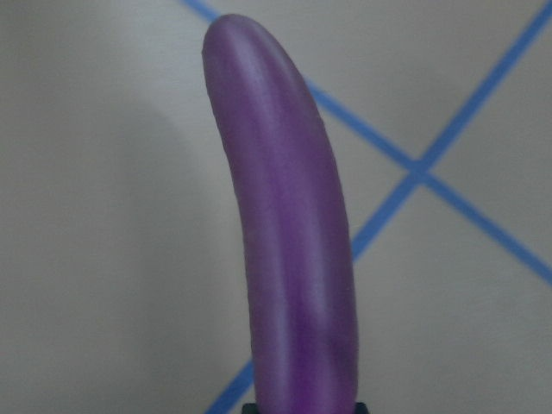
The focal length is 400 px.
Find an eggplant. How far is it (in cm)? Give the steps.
Position in the image: (269, 121)
Edges: (242, 221), (344, 205)
Apparent size = sqrt((344 - 242)^2 + (221 - 205)^2) = 103 px
Real size ≈ 3.2 cm
Distance from the camera = focal length * real size / apparent size = 400 * 3.2 / 103 = 12.4 cm
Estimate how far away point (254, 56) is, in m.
0.12
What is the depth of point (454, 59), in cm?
27.1
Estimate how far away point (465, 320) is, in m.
0.23
